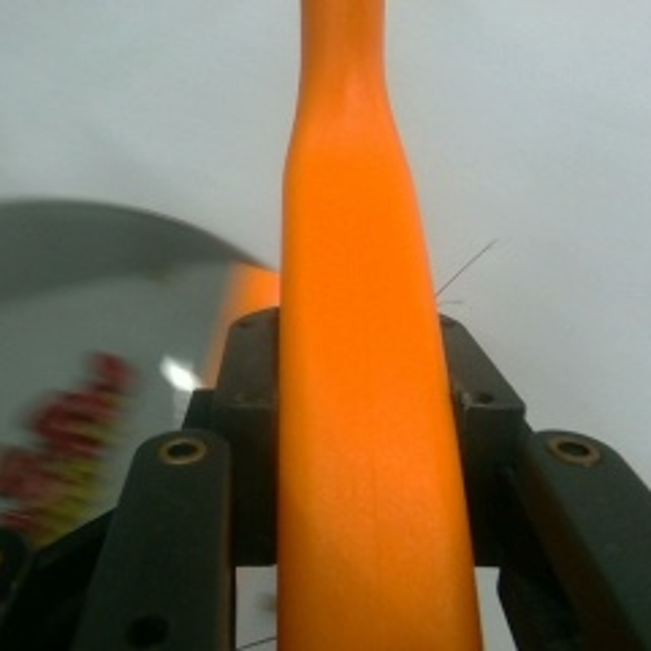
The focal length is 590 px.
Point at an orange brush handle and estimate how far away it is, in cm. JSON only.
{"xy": [375, 562], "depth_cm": 6.6}
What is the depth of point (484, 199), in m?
0.215
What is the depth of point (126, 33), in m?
0.300
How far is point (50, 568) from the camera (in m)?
0.063
